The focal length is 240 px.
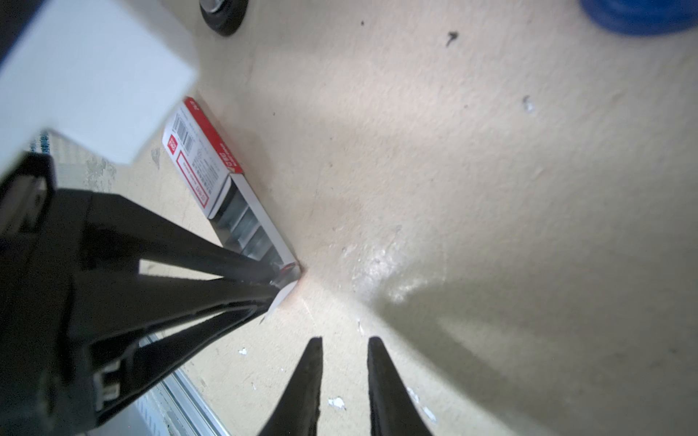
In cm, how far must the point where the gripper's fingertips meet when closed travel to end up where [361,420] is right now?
5.9

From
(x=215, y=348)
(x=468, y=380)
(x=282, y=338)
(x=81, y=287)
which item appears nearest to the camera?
(x=81, y=287)

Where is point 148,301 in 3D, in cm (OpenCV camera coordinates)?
(-6.5, 2.7, 8.0)

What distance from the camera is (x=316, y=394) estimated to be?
76 millimetres

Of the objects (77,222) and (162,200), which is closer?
(77,222)

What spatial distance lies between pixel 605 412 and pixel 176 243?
6.35 inches

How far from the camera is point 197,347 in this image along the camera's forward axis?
112 mm

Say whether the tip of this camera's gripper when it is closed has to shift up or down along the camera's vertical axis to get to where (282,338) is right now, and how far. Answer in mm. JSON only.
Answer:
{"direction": "down", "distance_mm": 21}

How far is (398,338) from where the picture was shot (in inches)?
4.30

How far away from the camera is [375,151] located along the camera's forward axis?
0.105m

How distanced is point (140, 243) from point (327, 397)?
0.386ft

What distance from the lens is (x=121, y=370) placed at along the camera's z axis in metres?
0.094

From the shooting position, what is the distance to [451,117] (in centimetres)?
8.8

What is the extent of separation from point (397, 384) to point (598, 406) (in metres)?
0.066

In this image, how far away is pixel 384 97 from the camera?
3.93 inches

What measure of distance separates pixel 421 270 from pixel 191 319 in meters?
0.092

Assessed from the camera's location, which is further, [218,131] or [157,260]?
[218,131]

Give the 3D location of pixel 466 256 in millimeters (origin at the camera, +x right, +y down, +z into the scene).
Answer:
(45, 14, 91)

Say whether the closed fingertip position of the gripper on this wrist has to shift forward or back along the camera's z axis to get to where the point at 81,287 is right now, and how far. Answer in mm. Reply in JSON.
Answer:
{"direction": "back", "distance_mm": 24}

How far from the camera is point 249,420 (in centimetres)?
18.2

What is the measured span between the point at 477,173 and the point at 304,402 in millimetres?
85

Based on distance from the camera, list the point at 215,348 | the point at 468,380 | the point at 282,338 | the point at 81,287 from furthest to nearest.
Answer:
the point at 215,348, the point at 282,338, the point at 468,380, the point at 81,287

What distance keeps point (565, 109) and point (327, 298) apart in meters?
0.116

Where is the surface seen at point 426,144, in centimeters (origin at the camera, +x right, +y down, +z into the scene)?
(3.1, -2.5, 9.4)

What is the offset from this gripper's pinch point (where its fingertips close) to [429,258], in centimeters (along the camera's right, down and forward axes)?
(3.5, -3.4, 0.4)

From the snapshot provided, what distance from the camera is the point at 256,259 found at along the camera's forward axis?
14.3cm
